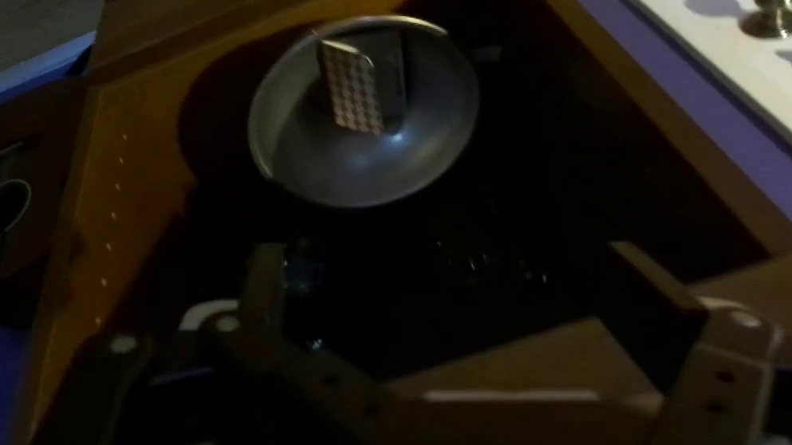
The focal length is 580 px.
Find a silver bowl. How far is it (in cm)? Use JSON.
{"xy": [348, 168], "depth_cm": 53.9}
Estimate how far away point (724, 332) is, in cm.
11.2
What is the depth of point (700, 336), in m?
0.112
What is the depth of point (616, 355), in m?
0.199
